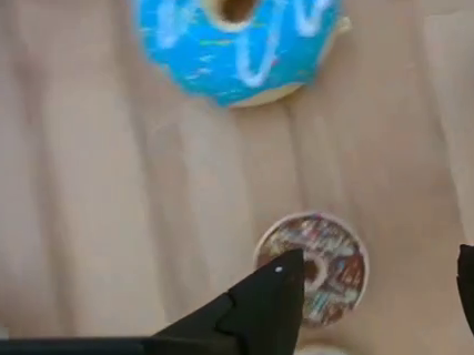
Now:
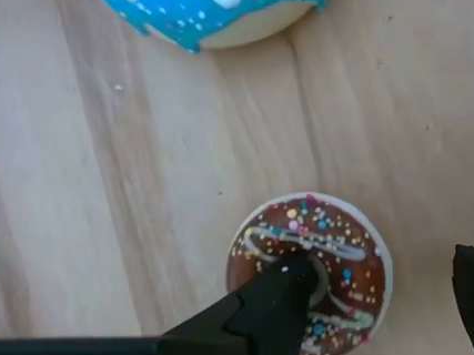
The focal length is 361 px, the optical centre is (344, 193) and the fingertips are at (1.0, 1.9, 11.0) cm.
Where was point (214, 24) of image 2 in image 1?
[241, 96]
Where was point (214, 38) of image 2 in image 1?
[238, 103]
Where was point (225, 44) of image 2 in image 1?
[244, 105]
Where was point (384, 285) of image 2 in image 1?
[364, 272]
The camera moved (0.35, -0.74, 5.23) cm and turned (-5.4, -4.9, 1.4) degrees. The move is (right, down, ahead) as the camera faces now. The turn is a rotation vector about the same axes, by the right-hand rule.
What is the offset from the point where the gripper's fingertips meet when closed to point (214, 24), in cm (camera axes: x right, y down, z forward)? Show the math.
Same point in image 1: (241, 96)
Lens distortion: small
With the camera's turn undone = (241, 96) rotated by (5.4, 4.9, -1.4) degrees = (268, 63)
Shift in x = 268 - 214 = 54 px
Pixels from centre = 268 - 344 = -76 px
Depth = (focal length * move right - pixels from centre * move ahead) / shift = (361 * 0.35 - (-76) * 5.23) / 54 = (126.35 - (-397.48)) / 54 = 523.83 / 54 = 9.7 cm
Right of the camera = (x - centre x) * depth / focal length = (214 - 344) * 9.7 / 361 = -3.5 cm
Down from the camera = (y - centre y) * depth / focal length = (24 - 193) * 9.7 / 361 = -4.5 cm
From the fingertips = (right, down, depth) - fingertips = (-3.5, -4.5, 9.7) - (1.0, 1.9, 11.0) = (-4.5, -6.4, -1.3) cm
Between the fingers? no
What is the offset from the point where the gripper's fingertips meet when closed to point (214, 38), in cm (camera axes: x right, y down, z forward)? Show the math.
Same point in image 1: (238, 103)
Lens distortion: small
With the camera's turn undone = (238, 103) rotated by (5.4, 4.9, -1.4) degrees = (266, 71)
Shift in x = 266 - 214 = 52 px
Pixels from centre = 266 - 344 = -78 px
Depth = (focal length * move right - pixels from centre * move ahead) / shift = (361 * 0.35 - (-78) * 5.23) / 52 = (126.35 - (-407.94)) / 52 = 534.29 / 52 = 10.3 cm
Right of the camera = (x - centre x) * depth / focal length = (214 - 344) * 10.3 / 361 = -3.7 cm
Down from the camera = (y - centre y) * depth / focal length = (38 - 193) * 10.3 / 361 = -4.4 cm
From the fingertips = (right, down, depth) - fingertips = (-3.7, -4.4, 10.3) - (1.0, 1.9, 11.0) = (-4.7, -6.3, -0.7) cm
Between the fingers? no
